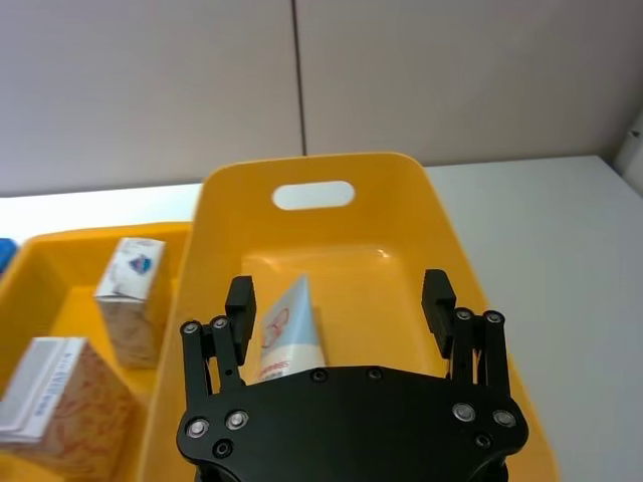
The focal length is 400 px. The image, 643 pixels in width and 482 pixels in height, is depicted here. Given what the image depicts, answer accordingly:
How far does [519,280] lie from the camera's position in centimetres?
41.5

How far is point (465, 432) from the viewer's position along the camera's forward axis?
102 millimetres

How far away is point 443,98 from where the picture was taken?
44.6 cm

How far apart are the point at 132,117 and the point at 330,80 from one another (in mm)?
235

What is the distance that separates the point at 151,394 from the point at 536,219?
1.511 ft

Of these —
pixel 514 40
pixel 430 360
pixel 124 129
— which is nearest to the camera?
pixel 430 360

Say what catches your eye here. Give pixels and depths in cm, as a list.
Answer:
- red round logo (286,332): 31.8 cm

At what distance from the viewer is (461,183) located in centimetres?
53.7

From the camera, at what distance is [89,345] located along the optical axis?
0.846 ft

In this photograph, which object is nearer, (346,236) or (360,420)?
(360,420)

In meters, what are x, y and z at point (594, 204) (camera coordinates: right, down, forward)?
(0.346, -0.045, 0.499)

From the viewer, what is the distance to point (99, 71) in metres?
0.417

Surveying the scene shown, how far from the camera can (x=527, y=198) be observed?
1.675 feet

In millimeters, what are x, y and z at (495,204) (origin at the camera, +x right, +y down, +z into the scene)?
(220, -45, 503)

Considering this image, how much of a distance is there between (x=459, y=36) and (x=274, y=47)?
18.6 cm

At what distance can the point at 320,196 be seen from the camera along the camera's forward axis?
0.510 meters

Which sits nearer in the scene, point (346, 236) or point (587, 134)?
point (346, 236)

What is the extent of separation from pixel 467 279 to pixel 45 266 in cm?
38.9
